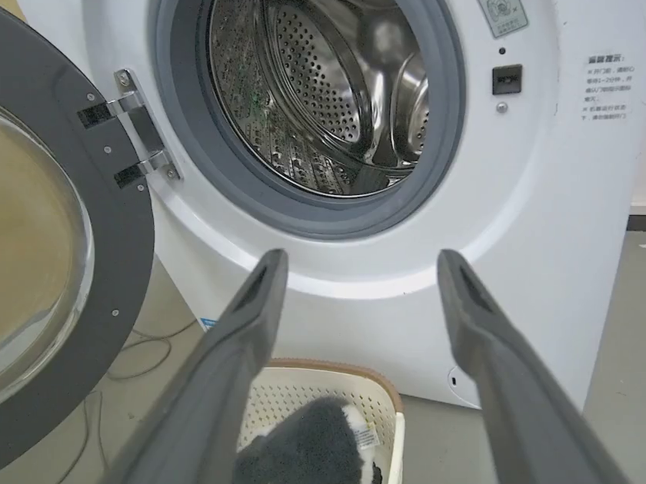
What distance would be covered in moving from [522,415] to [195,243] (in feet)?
1.795

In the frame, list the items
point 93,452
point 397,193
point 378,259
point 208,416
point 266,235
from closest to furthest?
point 208,416 < point 397,193 < point 378,259 < point 266,235 < point 93,452

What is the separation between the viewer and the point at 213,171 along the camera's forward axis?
488 millimetres

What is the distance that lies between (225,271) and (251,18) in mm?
476

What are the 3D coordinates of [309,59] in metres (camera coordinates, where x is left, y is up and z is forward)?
(0.026, 0.357, 0.736)

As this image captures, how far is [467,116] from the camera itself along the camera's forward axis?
1.047 ft

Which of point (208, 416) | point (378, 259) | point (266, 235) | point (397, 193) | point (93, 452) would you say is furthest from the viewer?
point (93, 452)

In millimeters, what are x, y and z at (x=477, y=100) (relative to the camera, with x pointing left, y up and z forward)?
(-130, 120, 308)

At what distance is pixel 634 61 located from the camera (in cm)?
23.2

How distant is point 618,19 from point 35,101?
1.642 ft

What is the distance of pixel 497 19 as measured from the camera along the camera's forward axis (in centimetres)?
26.8

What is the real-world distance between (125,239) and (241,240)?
0.466 feet

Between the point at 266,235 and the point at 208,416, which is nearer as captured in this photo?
the point at 208,416

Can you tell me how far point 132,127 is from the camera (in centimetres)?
47.3

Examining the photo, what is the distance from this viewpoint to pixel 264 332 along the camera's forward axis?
3.47 inches

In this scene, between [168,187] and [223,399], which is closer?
[223,399]

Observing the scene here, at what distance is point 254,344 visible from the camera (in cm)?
8.5

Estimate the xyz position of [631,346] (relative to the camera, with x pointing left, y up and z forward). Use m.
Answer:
(-0.510, -0.173, 0.573)

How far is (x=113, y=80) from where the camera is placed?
46.0 centimetres

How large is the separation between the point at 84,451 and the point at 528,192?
849 mm

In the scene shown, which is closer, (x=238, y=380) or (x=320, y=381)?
(x=238, y=380)

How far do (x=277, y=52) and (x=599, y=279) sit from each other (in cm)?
67.6

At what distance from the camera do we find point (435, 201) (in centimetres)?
38.2
